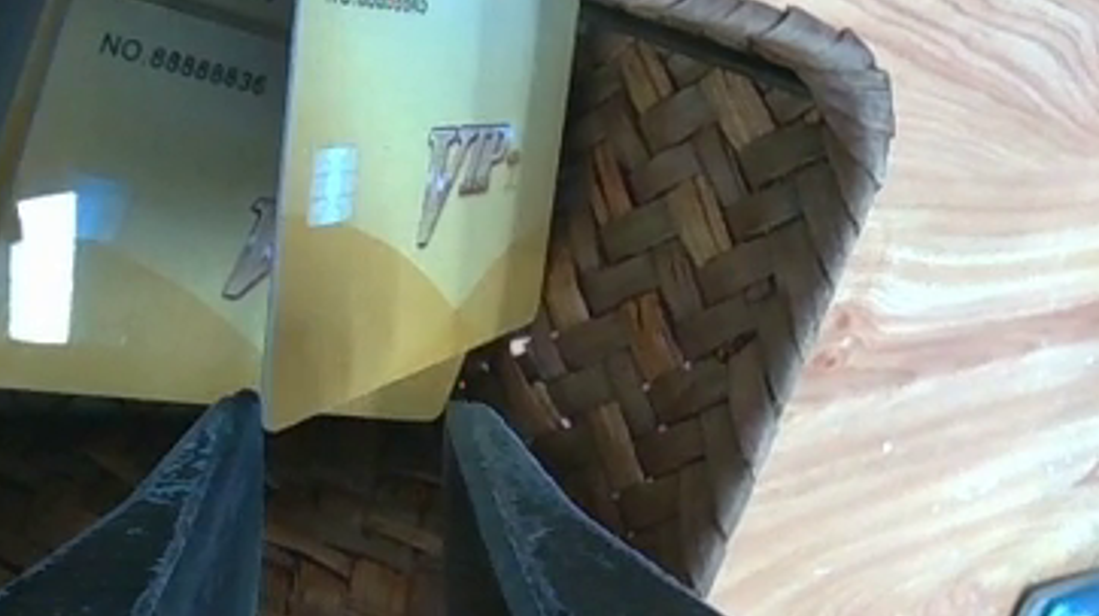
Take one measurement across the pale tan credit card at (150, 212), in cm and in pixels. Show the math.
Actual span: about 5.3 cm
Edge pixels: (104, 394), (200, 18)
Span in the image = sqrt((200 - 104)^2 + (394 - 18)^2) = 388 px
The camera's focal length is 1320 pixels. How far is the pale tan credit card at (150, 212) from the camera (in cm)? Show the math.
Depth = focal length * actual span / span in the image = 1320 * 5.3 / 388 = 18.0 cm
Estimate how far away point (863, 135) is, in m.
0.17
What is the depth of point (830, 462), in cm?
35.3
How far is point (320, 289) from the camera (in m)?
0.17
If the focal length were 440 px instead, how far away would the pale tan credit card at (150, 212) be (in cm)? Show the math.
Depth = focal length * actual span / span in the image = 440 * 5.3 / 388 = 6.0 cm
